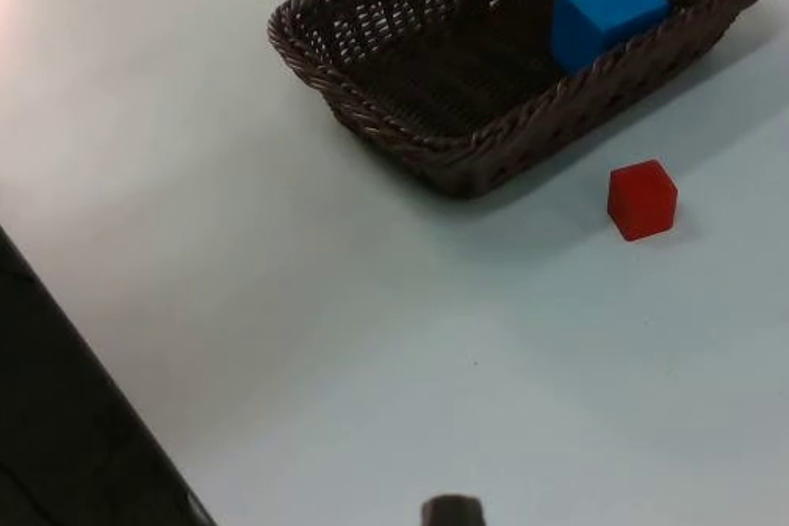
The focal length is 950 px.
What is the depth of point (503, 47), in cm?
64.6
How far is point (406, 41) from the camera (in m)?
0.650
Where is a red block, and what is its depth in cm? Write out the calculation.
Position in the image: (642, 201)
Opposite edges: (633, 164), (652, 235)
Size in pixels = √((652 − 633)² + (235 − 164)²) = 73 px
Physical size ≈ 4.1 cm
Depth = focal length × physical size / size in pixels = 950 × 4.1 / 73 = 53.4 cm
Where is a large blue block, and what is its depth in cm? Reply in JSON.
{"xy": [612, 11], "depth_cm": 56.9}
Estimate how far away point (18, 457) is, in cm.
138.4
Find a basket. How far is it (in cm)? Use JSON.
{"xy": [357, 105], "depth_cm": 53.0}
